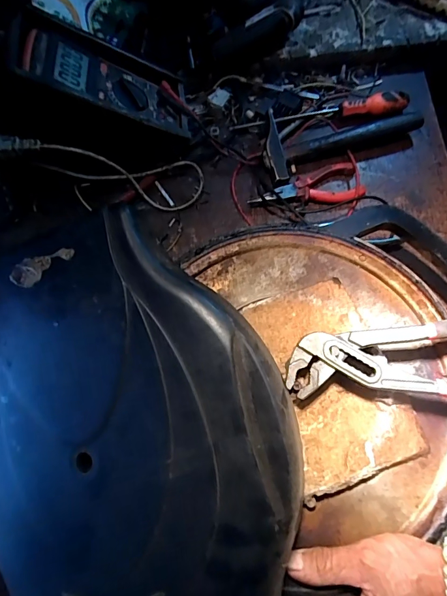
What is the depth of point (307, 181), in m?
0.46
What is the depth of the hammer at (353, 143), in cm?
49.3
